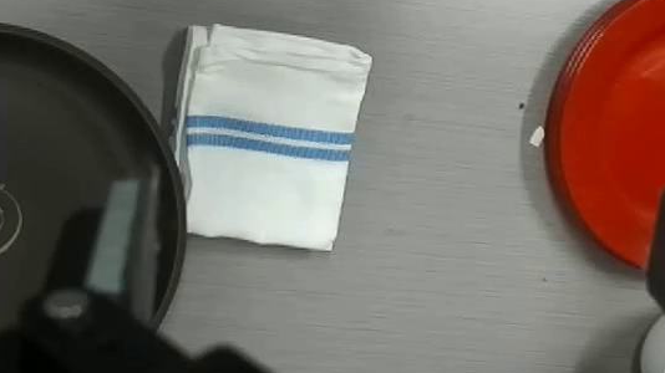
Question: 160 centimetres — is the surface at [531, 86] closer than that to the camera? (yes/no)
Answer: Yes.

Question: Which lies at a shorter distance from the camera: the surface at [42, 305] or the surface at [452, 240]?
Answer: The surface at [42, 305].

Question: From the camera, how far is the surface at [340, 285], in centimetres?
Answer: 77.2 centimetres.

